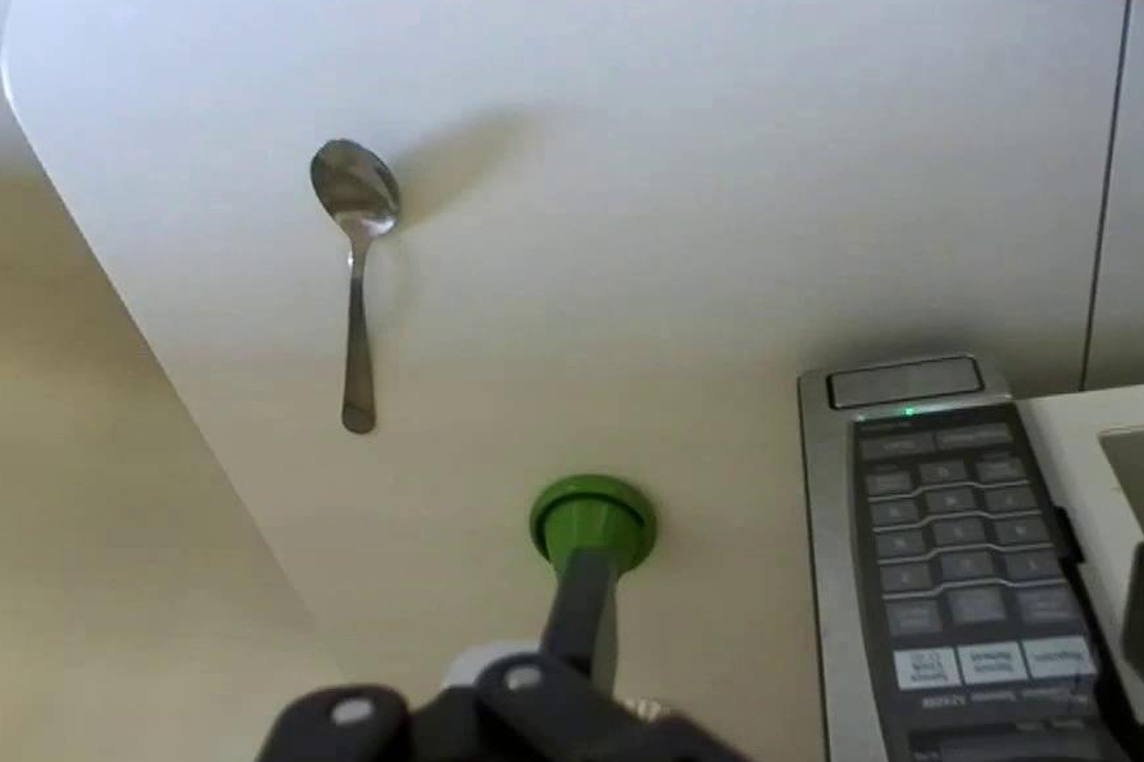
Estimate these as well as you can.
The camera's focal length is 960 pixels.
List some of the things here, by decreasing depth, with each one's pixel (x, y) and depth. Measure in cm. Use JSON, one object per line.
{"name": "green plastic object", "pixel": [575, 513], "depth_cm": 51.4}
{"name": "metal spoon", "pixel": [352, 183], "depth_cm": 40.4}

